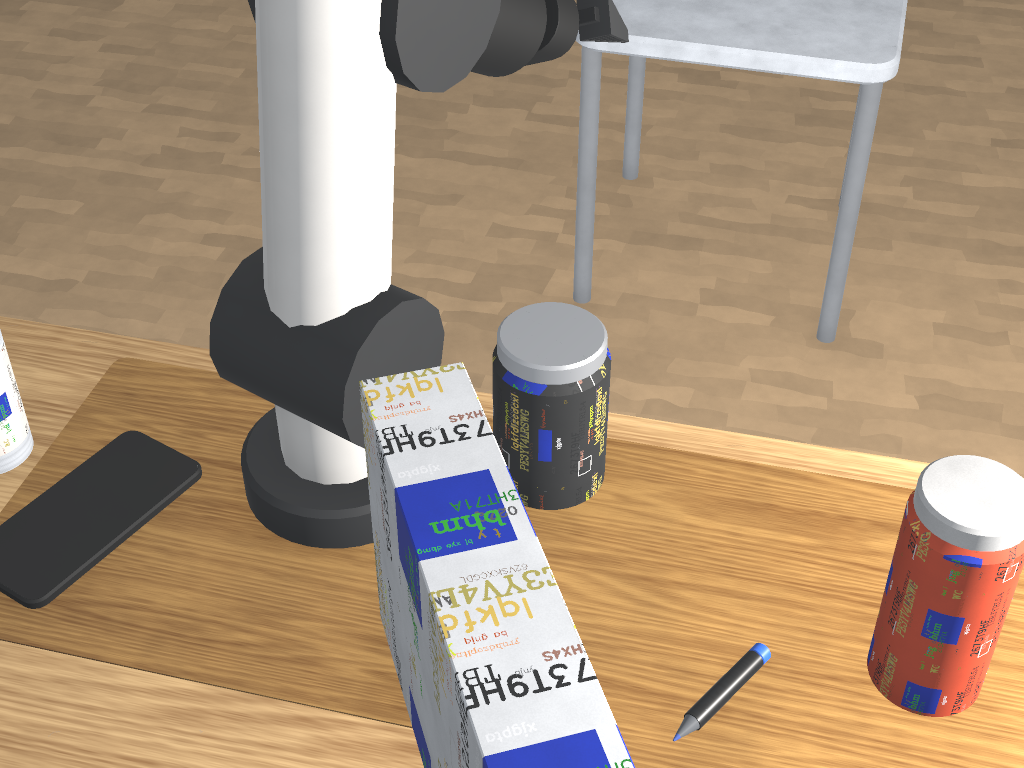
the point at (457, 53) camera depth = 78 centimetres
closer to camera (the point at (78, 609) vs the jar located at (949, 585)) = the jar located at (949, 585)
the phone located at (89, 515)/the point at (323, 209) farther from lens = the phone located at (89, 515)
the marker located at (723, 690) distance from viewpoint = 80 centimetres
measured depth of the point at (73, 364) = 105 centimetres
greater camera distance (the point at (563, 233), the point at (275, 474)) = the point at (563, 233)
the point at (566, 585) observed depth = 88 centimetres
